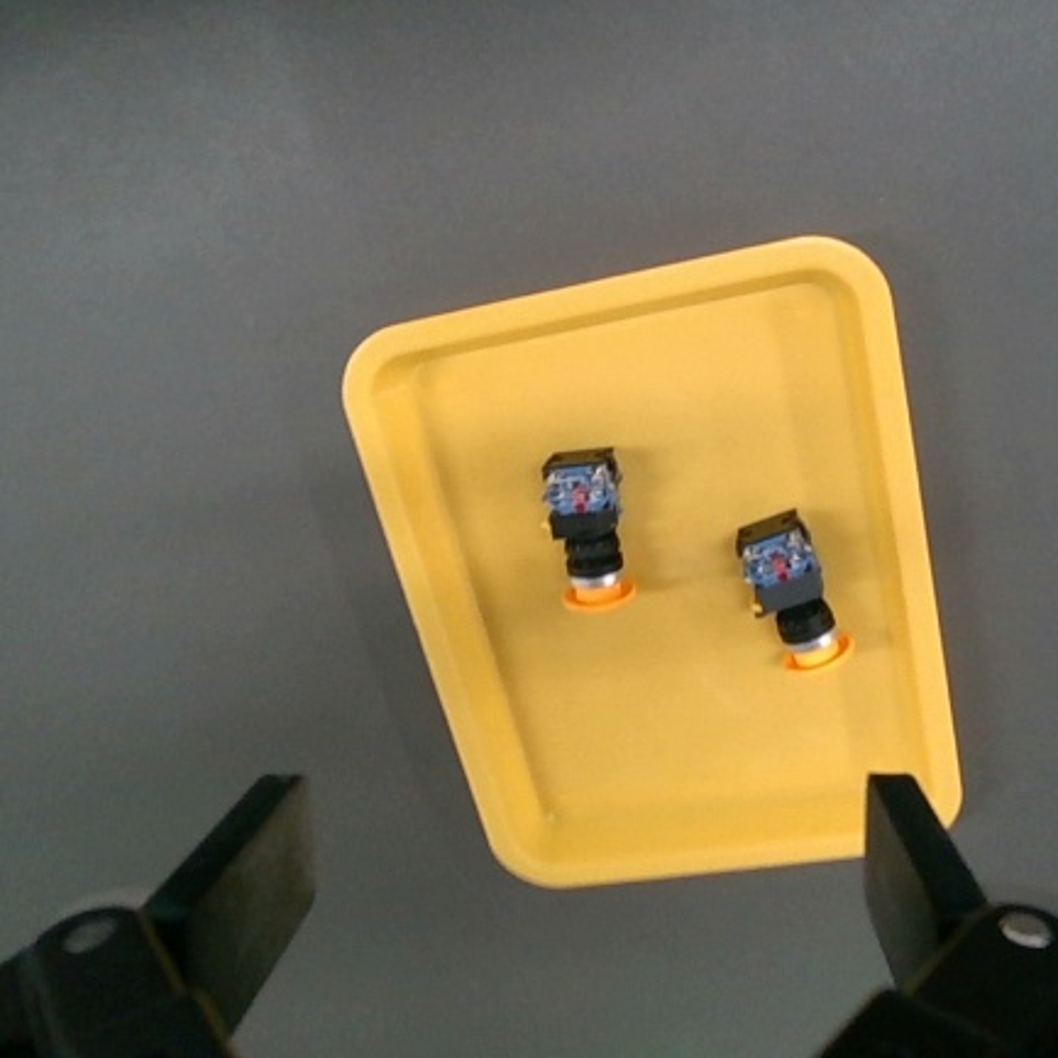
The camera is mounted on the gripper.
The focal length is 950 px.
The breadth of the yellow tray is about two hundred sixty-four millimetres.
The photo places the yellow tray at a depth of five hundred forty-three millimetres.
